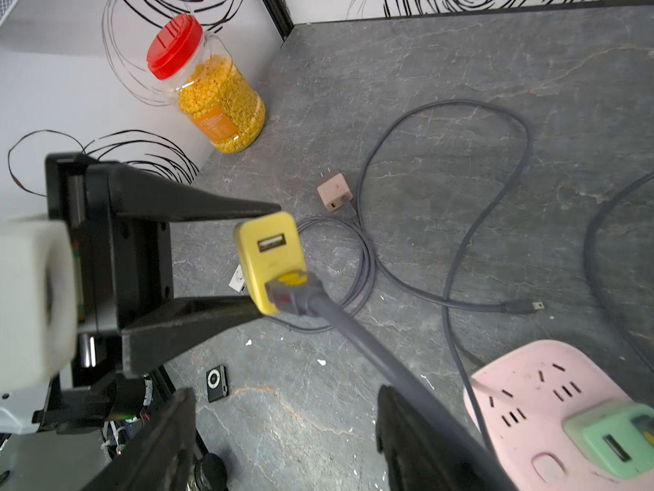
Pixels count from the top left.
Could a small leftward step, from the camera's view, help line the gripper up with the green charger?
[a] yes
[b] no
[b]

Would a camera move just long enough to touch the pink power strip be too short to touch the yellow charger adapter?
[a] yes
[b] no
[b]

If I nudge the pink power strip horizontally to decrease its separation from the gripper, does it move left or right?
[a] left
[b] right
[a]

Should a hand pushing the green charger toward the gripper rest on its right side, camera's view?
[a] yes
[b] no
[a]

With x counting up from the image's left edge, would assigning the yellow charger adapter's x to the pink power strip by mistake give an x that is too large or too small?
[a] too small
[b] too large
[a]

